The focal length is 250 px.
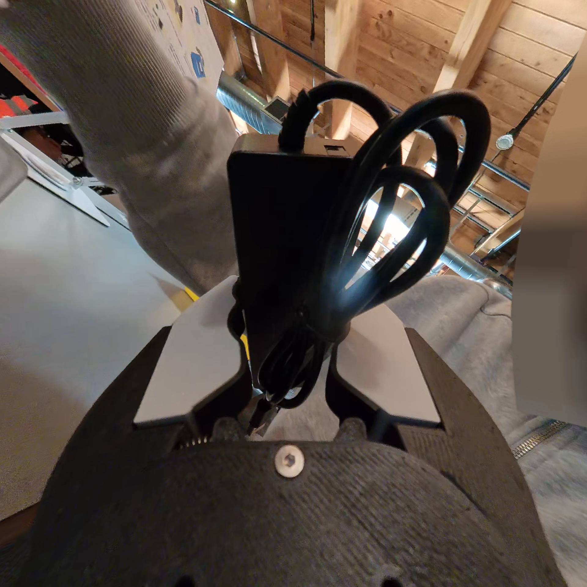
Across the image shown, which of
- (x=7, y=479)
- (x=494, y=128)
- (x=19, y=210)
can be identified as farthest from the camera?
(x=494, y=128)

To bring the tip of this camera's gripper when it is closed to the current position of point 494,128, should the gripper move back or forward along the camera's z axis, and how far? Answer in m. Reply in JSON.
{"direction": "forward", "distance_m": 2.103}

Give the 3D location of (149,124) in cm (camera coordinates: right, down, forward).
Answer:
(-9.9, -11.6, 16.9)

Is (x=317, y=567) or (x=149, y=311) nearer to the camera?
(x=317, y=567)

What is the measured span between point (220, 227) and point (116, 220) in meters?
0.625

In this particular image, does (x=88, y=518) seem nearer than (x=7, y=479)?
Yes

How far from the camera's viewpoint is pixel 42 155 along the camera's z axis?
56.1 centimetres

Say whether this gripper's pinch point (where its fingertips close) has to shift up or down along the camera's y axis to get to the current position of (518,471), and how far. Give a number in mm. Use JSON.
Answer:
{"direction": "down", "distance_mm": 47}

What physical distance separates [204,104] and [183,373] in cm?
20.7

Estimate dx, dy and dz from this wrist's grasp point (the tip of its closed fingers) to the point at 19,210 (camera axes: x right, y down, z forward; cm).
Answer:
(-32.3, -8.8, 14.7)

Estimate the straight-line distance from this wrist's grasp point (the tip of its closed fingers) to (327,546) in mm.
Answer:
116

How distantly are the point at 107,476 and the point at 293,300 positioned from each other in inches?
3.05

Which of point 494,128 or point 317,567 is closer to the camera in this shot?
point 317,567

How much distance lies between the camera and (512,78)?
1930mm

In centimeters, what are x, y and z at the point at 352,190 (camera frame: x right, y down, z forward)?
(1.6, -2.7, 6.5)

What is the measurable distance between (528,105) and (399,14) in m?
1.351

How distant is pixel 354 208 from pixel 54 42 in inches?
7.75

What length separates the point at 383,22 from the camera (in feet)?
7.519

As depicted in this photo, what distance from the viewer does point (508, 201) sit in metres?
2.650

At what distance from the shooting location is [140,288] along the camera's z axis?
416 millimetres

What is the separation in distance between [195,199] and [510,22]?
2879 mm

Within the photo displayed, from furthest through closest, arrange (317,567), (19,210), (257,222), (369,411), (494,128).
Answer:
(494,128) > (19,210) > (257,222) > (369,411) > (317,567)

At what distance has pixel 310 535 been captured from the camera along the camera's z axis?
4.1cm

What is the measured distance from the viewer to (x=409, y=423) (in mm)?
61

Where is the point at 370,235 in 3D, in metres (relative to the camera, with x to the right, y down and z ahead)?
(0.025, -0.019, 0.080)

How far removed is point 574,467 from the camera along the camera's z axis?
202 mm

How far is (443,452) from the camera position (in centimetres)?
5.5
